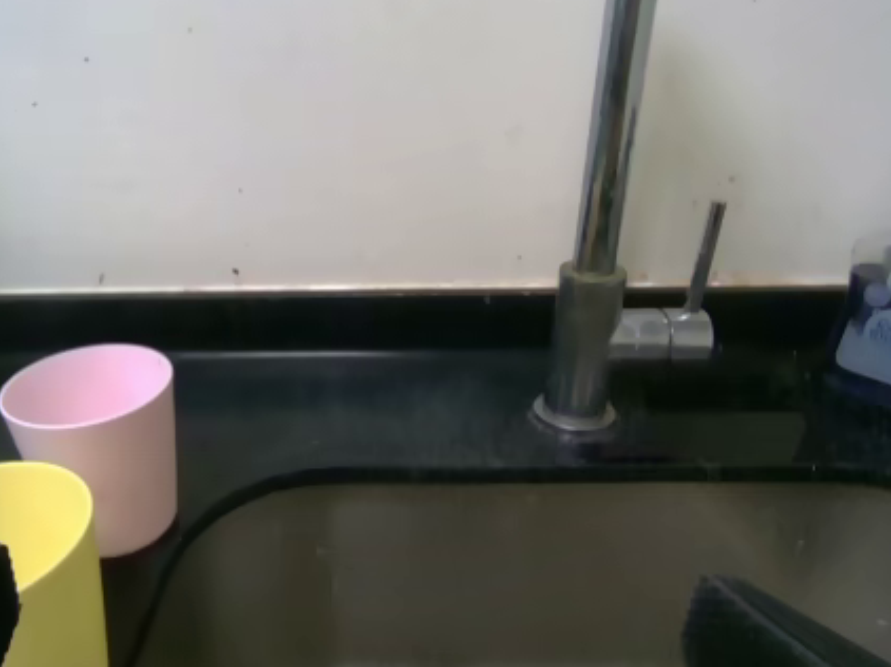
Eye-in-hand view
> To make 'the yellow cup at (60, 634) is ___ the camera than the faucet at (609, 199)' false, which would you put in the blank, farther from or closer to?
farther from
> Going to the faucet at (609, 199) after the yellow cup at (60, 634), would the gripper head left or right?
right
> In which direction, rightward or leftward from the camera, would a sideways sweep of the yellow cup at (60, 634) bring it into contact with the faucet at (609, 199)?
rightward
